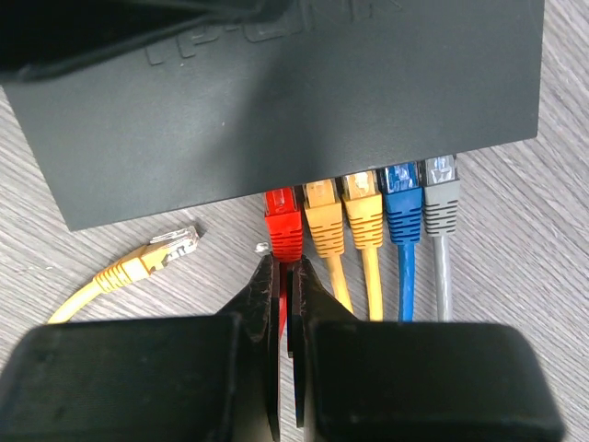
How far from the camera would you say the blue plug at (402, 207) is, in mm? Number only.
129
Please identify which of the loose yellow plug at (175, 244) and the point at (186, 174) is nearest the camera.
point at (186, 174)
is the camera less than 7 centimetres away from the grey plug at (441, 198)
No
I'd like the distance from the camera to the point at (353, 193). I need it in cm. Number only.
12.6
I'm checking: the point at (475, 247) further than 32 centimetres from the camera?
No
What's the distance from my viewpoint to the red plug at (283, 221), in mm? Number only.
128
